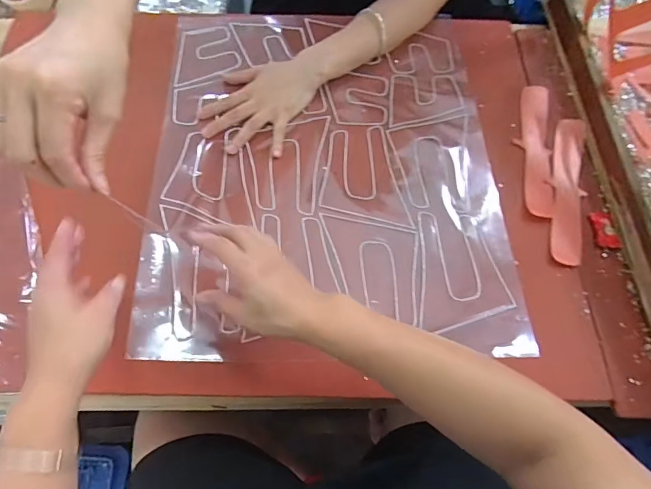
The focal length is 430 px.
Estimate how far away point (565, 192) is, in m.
0.55
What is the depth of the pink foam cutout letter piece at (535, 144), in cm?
58.9
